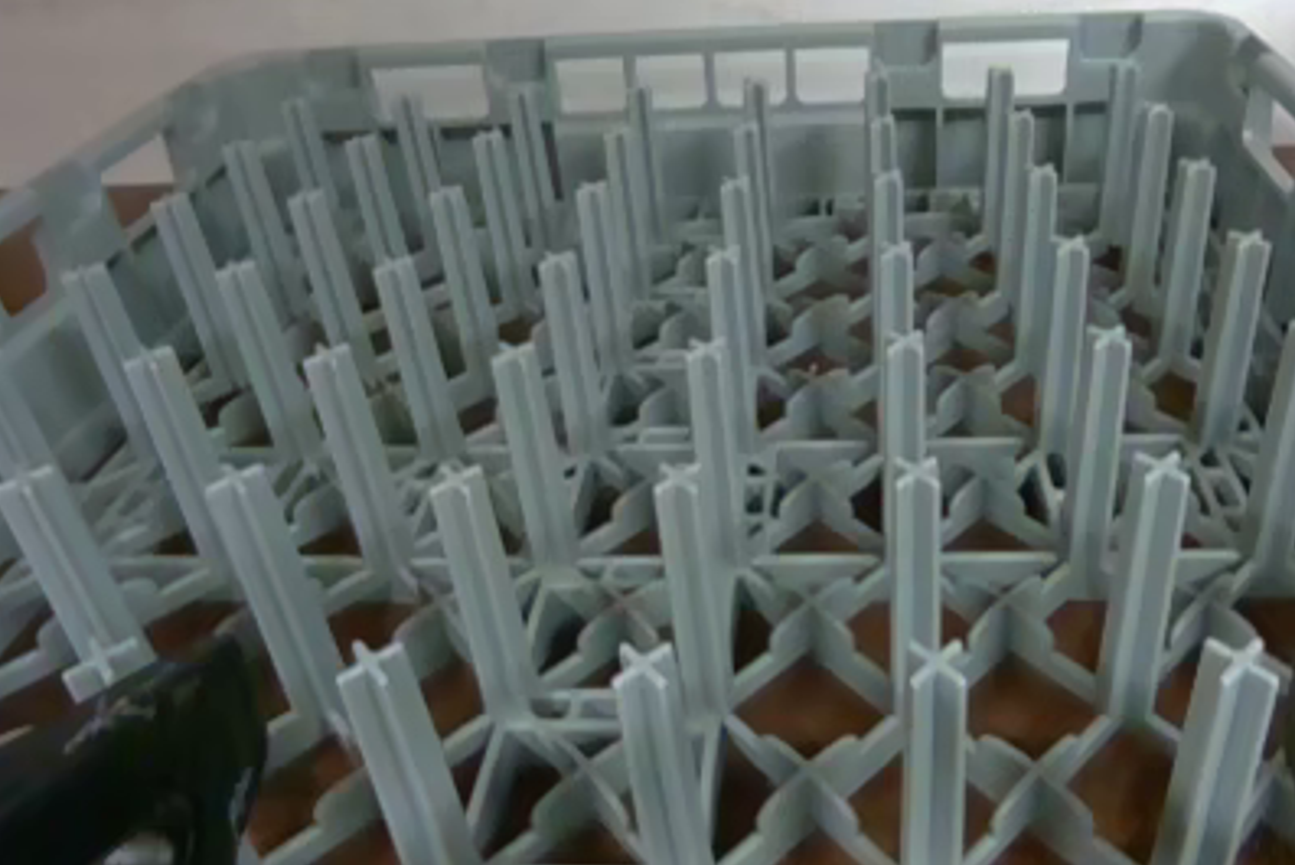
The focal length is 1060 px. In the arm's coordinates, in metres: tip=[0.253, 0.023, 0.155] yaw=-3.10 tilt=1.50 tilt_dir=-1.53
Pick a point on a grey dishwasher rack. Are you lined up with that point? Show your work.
Grey dishwasher rack: pixel (813, 474)
Where the gripper would land if lowered straight down: below the picture
Gap right in the picture ~ 0.004 m
Gap up in the picture ~ 0.205 m
Picture right, in the arm's axes = (cos(yaw), sin(yaw)) = (cos(-3.10), sin(-3.10)) = (-0.999, -0.042)
Picture up, in the arm's axes = (-sin(yaw), cos(yaw)) = (0.042, -0.999)
Move = gap right * picture right + gap up * picture up = 0.004 * (-0.999, -0.042) + 0.205 * (0.042, -0.999) = (0.005, -0.205) m
Goal = tip + move = (0.253, 0.023) + (0.005, -0.205) = (0.258, -0.182) m
Length of the move = sqrt(0.005**2 + (-0.205)**2) = 0.205 m
Lined up (within 0.02 m)? 0.205 >= 0.02, so no
